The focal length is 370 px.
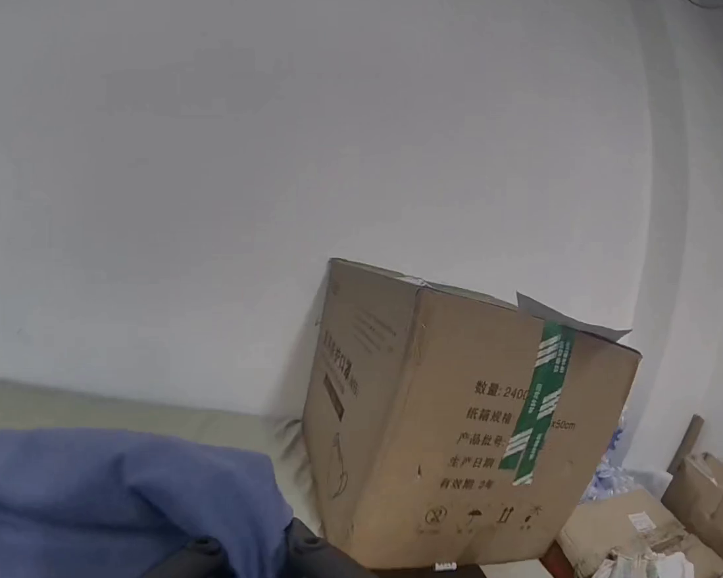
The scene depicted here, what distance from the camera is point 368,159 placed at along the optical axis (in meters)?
1.082

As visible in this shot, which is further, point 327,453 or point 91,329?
point 91,329

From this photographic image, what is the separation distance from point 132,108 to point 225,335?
0.738 metres

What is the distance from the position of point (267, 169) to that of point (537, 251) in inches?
37.11

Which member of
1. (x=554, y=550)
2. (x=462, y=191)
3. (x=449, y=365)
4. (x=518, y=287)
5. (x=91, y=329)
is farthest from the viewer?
(x=518, y=287)

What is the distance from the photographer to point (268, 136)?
3.266 feet

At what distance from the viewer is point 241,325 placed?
1037 millimetres

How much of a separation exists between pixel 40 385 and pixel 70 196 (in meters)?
0.618

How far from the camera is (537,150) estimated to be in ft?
4.050

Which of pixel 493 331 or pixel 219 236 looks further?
pixel 219 236

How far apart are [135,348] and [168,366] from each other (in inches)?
4.54

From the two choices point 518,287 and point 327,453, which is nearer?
point 327,453

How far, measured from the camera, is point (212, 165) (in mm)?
961

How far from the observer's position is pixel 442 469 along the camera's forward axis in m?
0.550

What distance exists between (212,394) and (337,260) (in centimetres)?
54.9

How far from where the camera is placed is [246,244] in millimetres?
1015

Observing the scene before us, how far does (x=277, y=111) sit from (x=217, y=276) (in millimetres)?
510

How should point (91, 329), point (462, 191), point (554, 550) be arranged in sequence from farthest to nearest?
point (462, 191), point (91, 329), point (554, 550)

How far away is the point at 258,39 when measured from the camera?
949 millimetres

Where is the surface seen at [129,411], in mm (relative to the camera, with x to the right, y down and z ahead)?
(-644, 334, 863)

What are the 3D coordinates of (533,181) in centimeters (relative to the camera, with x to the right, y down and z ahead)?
(61.9, -39.0, 124.5)

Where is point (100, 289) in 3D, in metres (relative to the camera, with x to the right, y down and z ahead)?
(-0.738, -0.028, 0.898)

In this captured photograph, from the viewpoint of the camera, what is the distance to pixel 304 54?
99.2 cm
